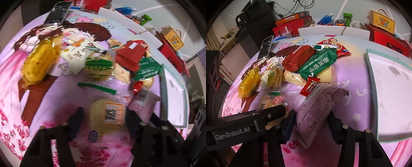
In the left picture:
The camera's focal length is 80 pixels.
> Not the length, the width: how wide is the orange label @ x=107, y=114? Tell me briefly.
Approximately 2.5 centimeters.
